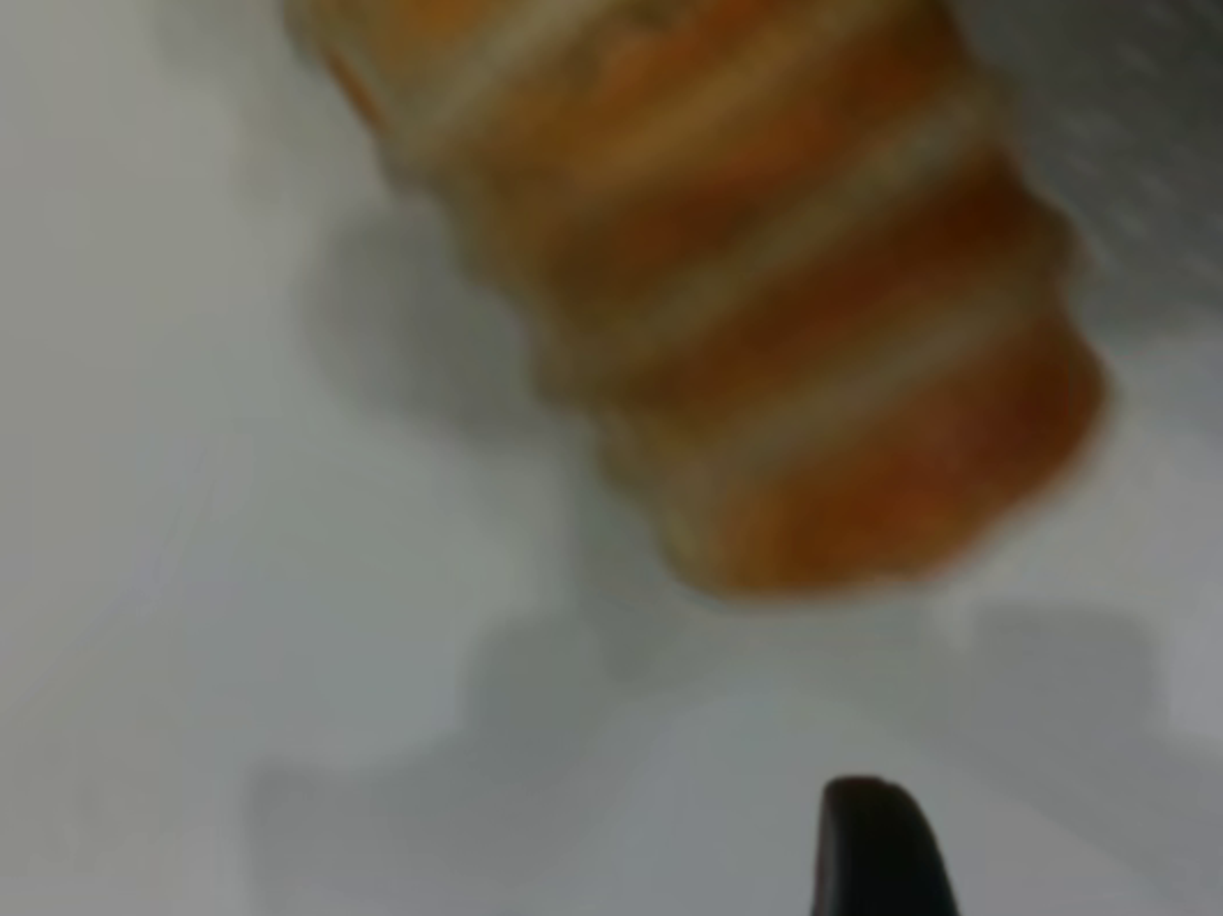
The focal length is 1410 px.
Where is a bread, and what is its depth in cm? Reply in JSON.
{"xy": [764, 291], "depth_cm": 15.1}
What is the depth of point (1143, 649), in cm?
20.3
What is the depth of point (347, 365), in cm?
19.7
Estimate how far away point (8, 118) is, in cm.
19.2
